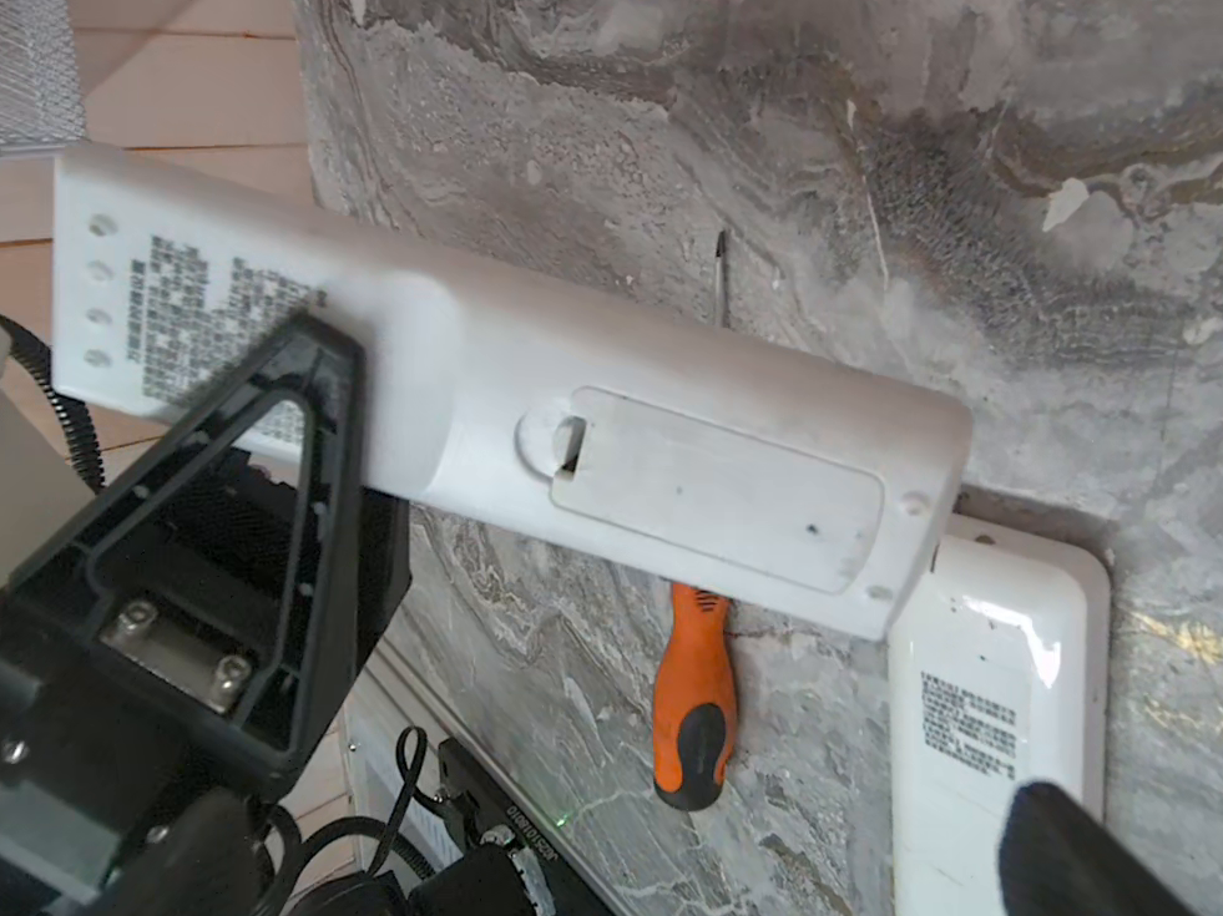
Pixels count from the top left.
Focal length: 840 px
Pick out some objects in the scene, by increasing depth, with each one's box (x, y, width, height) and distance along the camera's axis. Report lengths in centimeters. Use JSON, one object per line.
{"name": "white plastic device", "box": [54, 147, 917, 492], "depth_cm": 15.4}
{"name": "orange screwdriver", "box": [653, 231, 85, 580], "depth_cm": 29.7}

